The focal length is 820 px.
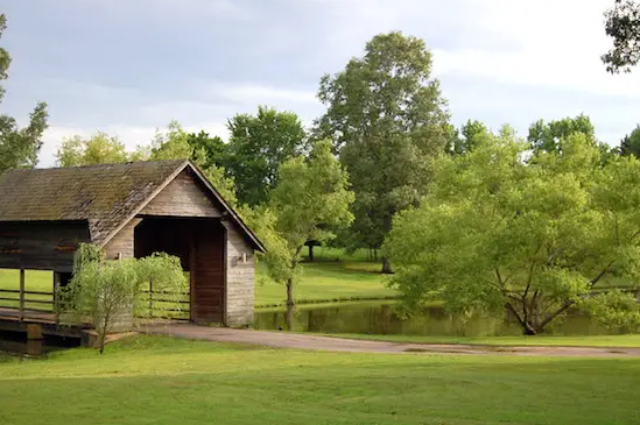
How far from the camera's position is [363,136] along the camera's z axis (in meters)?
73.4

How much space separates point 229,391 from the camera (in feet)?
52.7

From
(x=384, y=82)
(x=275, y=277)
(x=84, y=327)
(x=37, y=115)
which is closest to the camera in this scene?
(x=84, y=327)

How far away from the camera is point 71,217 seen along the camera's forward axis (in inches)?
1262

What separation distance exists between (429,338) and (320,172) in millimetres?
23112

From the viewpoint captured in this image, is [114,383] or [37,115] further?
[37,115]

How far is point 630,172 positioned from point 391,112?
39014mm

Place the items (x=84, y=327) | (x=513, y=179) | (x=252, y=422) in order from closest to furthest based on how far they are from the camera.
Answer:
(x=252, y=422) → (x=84, y=327) → (x=513, y=179)

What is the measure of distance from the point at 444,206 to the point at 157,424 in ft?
96.4

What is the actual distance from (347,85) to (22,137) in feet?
91.9

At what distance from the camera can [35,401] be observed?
49.3ft

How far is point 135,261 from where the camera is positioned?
28.0 metres

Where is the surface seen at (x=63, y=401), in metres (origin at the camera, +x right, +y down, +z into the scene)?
(-4.69, 3.45, 15.07)

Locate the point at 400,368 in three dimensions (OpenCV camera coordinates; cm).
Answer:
(195, 378, 1992)

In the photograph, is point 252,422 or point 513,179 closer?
point 252,422

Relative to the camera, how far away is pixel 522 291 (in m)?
35.9

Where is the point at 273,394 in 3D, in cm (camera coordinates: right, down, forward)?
(-90, 350, 1583)

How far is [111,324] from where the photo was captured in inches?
1158

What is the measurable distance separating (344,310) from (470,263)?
17513 millimetres

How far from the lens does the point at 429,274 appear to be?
1493 inches

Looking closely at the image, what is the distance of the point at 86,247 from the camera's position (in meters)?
29.3

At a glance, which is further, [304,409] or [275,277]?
[275,277]

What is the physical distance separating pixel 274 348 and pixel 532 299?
14.3 m
